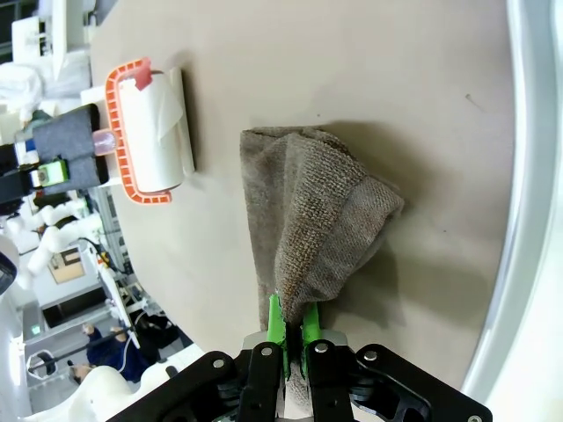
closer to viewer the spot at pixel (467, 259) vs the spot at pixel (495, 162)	The spot at pixel (495, 162)
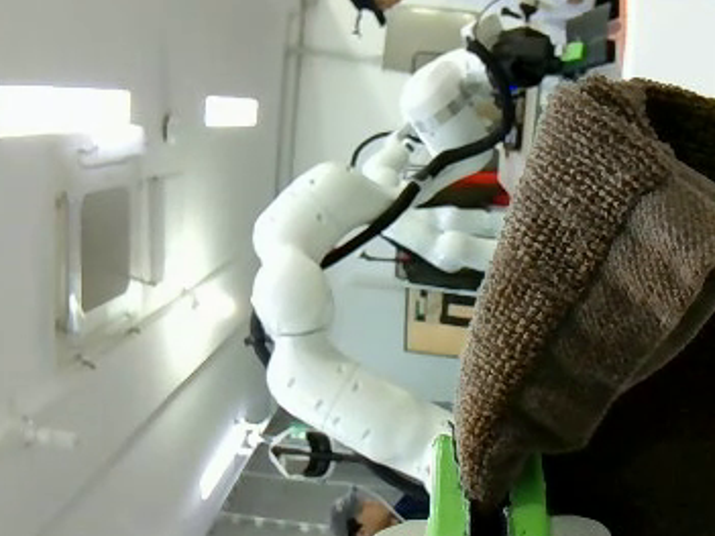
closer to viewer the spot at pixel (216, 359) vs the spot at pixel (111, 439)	The spot at pixel (111, 439)
